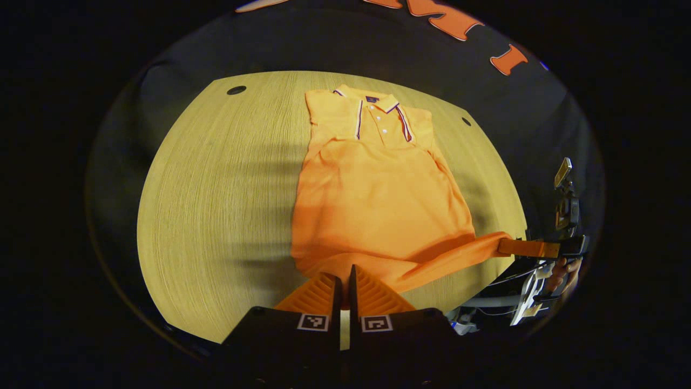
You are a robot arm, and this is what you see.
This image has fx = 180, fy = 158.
From the camera, how far is the surface at (325, 322), in mm? Use a full sentence.
The distance between the camera and the surface at (325, 322) comes out to 62 mm.

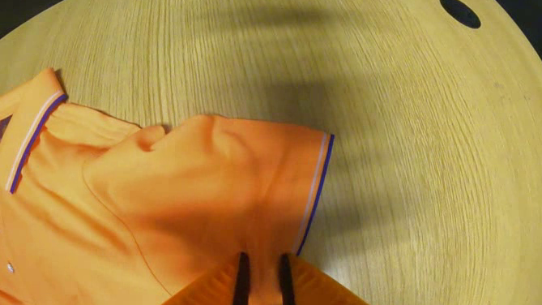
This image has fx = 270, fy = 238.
From the camera, how far is the surface at (453, 103), in mm? Use a full sentence.
The distance between the camera and the surface at (453, 103) comes out to 154 mm.

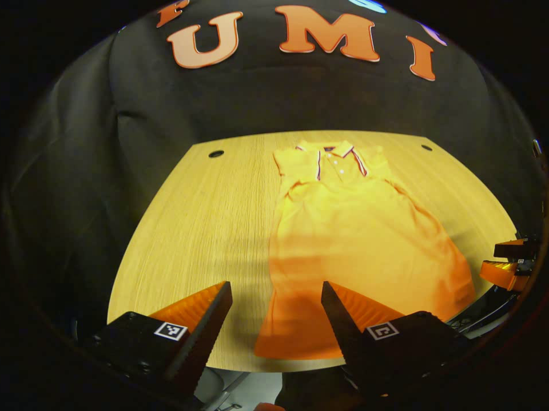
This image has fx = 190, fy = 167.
From the camera, how far is the surface at (296, 176), in mm? Use a full sentence.
The distance between the camera and the surface at (296, 176) comes out to 328 mm.

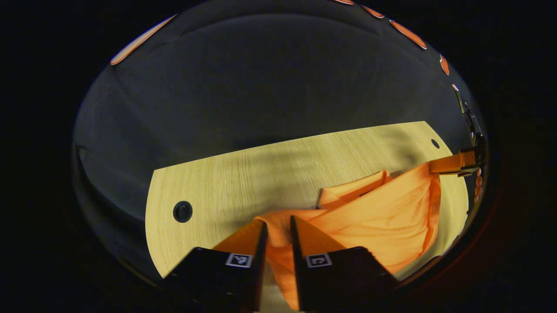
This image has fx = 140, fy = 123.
From the camera, how far is the surface at (351, 237), in mm? Use a full sentence.
The distance between the camera and the surface at (351, 237) comes out to 175 mm.

